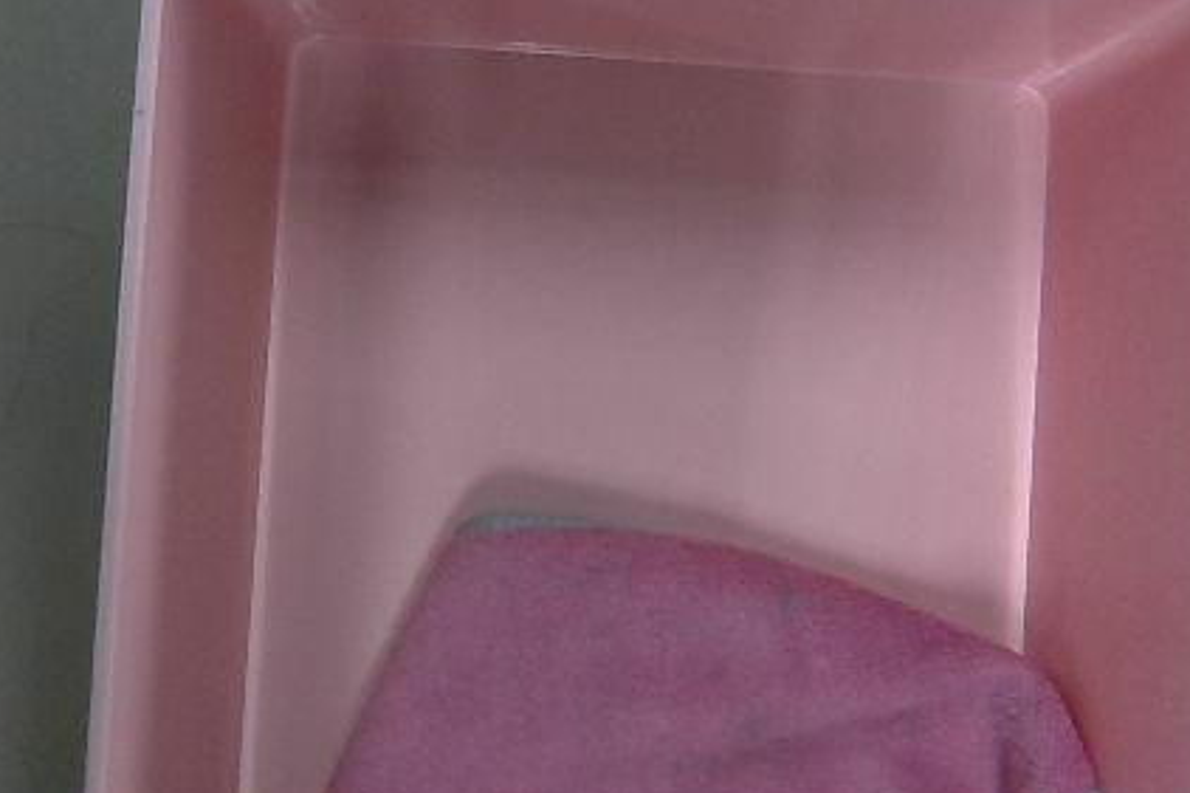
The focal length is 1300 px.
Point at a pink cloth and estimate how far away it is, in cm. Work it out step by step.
Location: (607, 709)
Opposite edges: (351, 740), (1078, 740)
Span in pixels = 1078 − 351 = 727 px
Actual span ≈ 19.3 cm
Distance = focal length × actual span ÷ span in pixels = 1300 × 19.3 ÷ 727 = 34.5 cm
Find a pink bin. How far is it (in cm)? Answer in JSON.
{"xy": [833, 238], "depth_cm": 37.9}
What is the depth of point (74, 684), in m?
0.370
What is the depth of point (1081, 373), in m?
0.356
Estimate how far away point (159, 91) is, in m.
0.276
